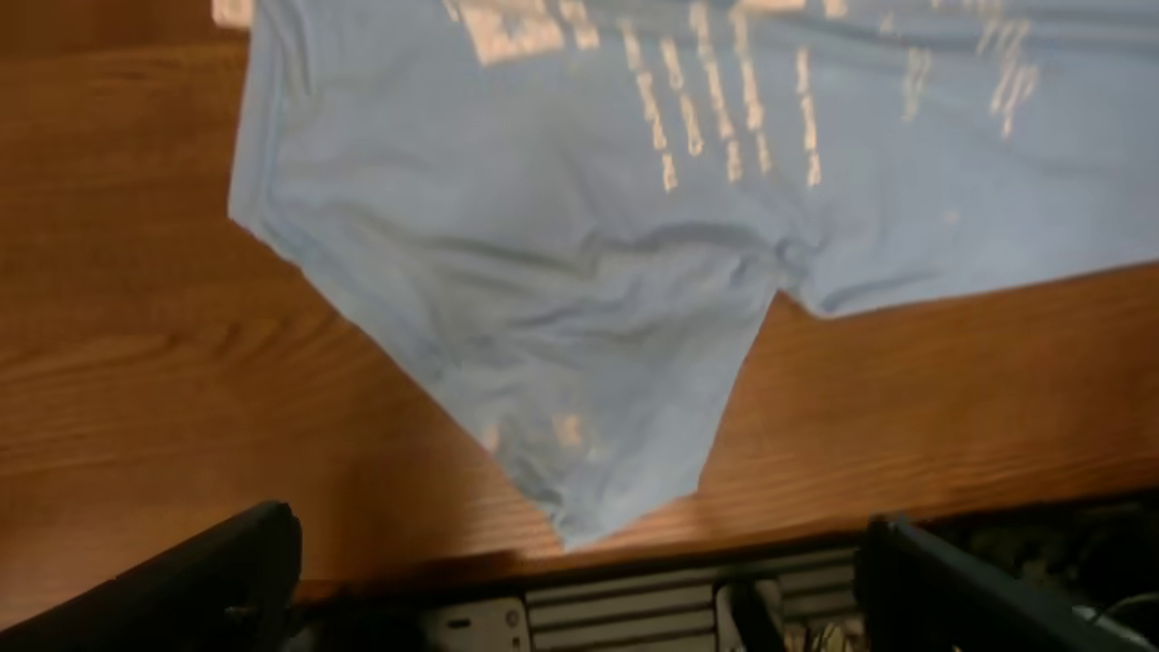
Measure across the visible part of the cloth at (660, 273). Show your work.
Actual span ≈ 50.0 cm
Endpoints: (305, 273), (1085, 273)
Span in pixels = 1085 - 305 = 780 px
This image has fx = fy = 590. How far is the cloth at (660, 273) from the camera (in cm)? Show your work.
Depth = focal length · actual span / span in pixels = 590 · 50.0 / 780 = 37.8 cm
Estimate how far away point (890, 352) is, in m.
0.389
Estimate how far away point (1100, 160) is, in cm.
36.6
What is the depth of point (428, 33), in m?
0.330
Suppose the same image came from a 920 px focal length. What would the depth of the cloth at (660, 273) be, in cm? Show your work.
Depth = focal length · actual span / span in pixels = 920 · 50.0 / 780 = 59.0 cm
